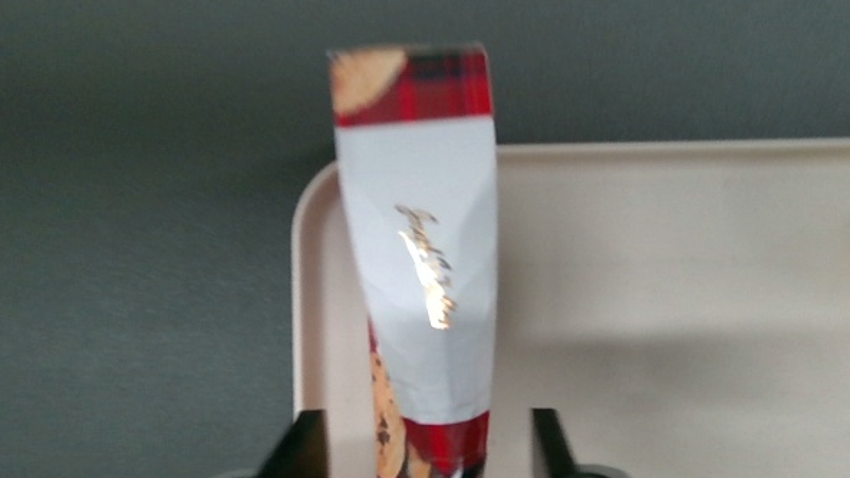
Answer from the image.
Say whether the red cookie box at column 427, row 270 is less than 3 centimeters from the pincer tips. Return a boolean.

false

